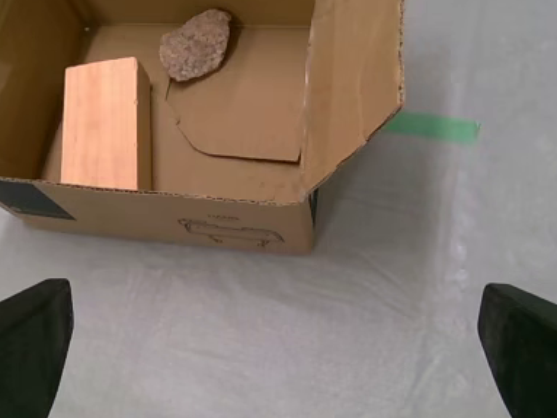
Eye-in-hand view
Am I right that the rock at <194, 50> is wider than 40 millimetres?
Yes
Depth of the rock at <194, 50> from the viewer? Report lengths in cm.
44.9
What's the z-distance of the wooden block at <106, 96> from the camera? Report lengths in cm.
42.2
